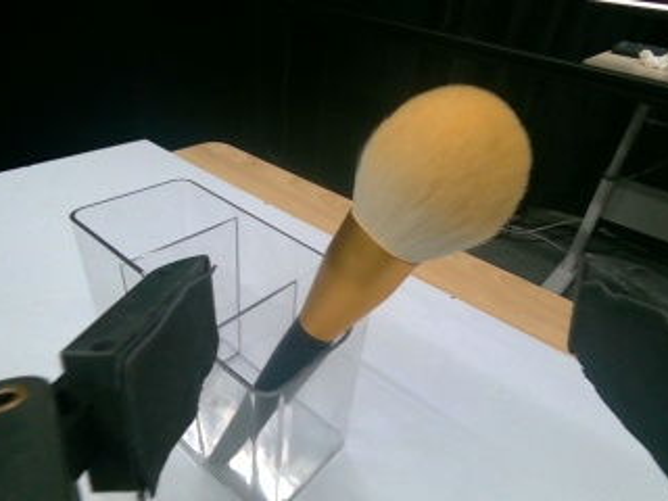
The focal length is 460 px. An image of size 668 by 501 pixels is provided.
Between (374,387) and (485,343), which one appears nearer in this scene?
(374,387)

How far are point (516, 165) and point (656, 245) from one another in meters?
1.981

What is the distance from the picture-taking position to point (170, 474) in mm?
216

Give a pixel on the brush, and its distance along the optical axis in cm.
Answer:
[401, 228], 13.3 cm

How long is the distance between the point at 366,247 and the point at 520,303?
284 millimetres

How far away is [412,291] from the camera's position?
0.351 meters

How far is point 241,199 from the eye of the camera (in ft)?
1.457

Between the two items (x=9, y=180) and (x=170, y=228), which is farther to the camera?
(x=9, y=180)

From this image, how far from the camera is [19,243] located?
349 millimetres

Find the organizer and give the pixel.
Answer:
(224, 314)

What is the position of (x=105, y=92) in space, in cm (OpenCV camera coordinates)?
(-56.2, -38.9, 113.6)

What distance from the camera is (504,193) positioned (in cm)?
12.4

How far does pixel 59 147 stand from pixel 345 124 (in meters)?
0.898

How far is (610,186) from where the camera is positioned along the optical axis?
1.385 m

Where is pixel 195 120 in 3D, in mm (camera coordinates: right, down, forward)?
(-413, -391, 1372)

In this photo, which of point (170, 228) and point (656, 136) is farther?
point (656, 136)

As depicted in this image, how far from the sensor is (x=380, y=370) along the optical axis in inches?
11.07

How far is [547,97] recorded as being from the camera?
1.747 m

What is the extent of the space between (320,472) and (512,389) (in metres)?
0.132
